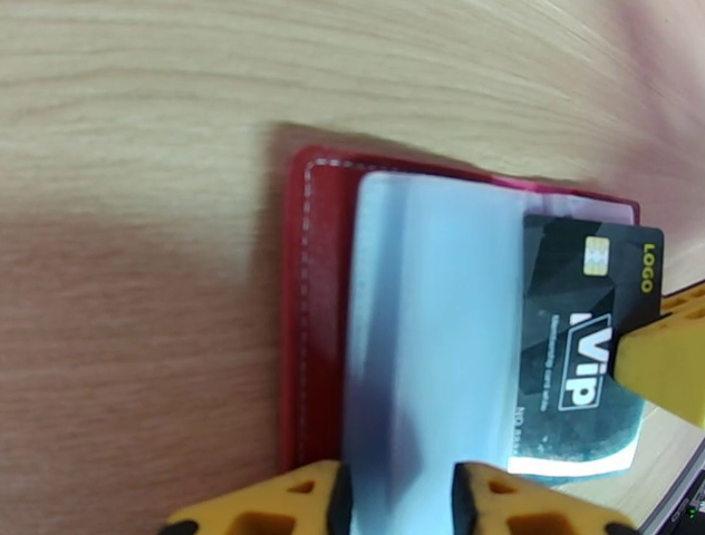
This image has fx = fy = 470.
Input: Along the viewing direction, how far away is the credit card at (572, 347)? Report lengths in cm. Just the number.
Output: 12
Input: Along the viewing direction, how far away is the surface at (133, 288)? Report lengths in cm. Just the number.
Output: 7
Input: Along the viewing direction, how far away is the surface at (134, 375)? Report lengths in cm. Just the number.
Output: 7
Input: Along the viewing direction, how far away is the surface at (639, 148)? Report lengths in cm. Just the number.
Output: 18
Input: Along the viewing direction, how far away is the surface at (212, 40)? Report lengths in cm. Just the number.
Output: 8
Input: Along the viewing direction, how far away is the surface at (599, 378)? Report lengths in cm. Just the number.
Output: 12
